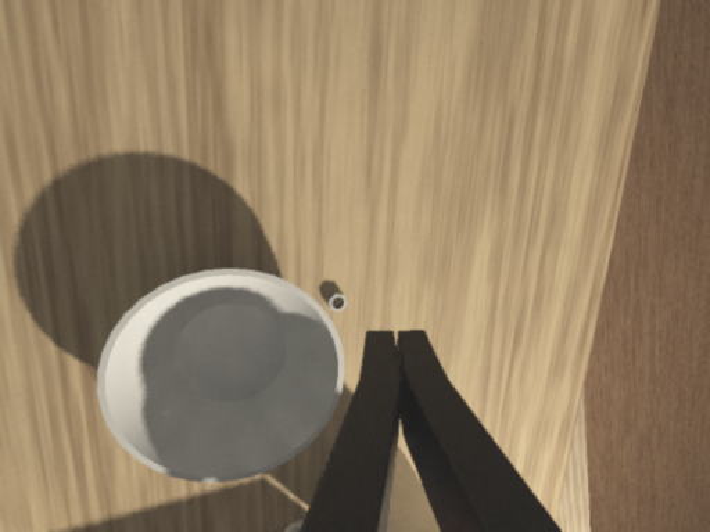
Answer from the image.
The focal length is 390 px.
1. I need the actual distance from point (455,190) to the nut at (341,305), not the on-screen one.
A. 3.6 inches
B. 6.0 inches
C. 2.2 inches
A
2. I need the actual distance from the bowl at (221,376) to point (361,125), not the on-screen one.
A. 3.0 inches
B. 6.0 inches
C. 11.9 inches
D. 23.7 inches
B
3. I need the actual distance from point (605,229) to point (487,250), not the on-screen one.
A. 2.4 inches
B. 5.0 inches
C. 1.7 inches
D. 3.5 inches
D
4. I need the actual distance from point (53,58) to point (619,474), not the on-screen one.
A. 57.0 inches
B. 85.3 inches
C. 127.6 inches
B
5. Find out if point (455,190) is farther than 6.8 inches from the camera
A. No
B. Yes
B
